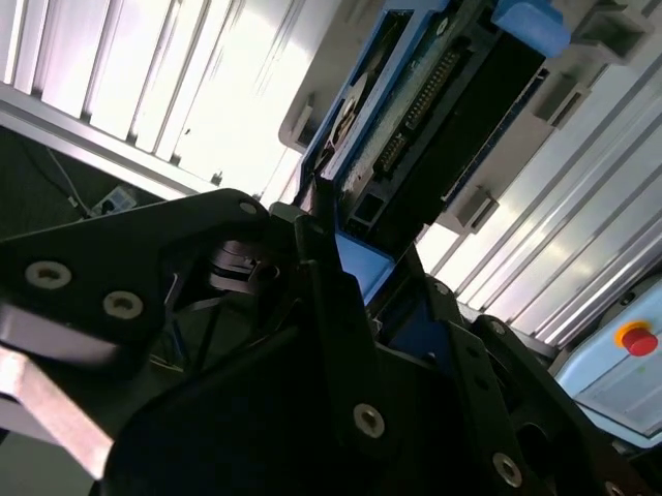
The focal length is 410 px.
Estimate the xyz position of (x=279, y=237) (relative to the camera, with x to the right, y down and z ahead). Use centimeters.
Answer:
(-1.3, -0.2, 11.3)

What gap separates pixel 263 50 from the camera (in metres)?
0.327

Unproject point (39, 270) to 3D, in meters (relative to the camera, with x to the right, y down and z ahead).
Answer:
(-0.046, 0.004, 0.065)

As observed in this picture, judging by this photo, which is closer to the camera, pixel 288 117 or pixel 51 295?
pixel 51 295

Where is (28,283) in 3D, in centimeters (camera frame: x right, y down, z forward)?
(-4.6, 0.6, 6.2)

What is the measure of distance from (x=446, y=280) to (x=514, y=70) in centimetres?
35.6

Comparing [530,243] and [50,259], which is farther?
[530,243]

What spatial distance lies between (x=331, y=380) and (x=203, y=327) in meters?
1.446

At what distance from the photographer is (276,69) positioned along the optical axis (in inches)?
13.17

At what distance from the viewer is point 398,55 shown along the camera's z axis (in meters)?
0.139

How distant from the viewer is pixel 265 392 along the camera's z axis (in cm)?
6.9

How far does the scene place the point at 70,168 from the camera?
1.223 metres

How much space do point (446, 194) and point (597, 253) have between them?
0.396 metres

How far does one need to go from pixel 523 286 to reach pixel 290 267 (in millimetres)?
407

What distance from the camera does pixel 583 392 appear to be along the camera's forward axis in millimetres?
482

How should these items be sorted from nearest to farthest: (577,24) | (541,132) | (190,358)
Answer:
(577,24)
(541,132)
(190,358)

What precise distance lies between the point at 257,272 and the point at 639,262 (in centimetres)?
48.2

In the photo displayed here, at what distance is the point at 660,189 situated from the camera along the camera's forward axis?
39.5 centimetres

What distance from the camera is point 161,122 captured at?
354mm

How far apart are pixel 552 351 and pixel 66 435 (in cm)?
54.7

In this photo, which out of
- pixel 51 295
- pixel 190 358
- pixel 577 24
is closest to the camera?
pixel 51 295

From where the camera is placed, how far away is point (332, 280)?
0.092m

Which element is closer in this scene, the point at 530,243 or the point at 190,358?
the point at 530,243
